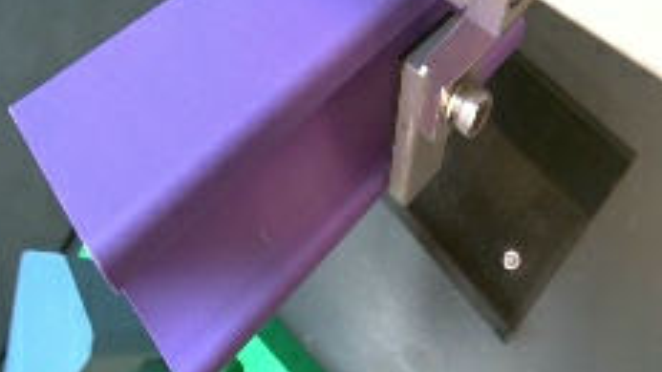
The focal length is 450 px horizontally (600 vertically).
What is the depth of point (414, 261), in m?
0.315
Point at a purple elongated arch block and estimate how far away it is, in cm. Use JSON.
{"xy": [213, 153], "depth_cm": 8.9}
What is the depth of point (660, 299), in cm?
26.1
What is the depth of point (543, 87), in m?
0.265
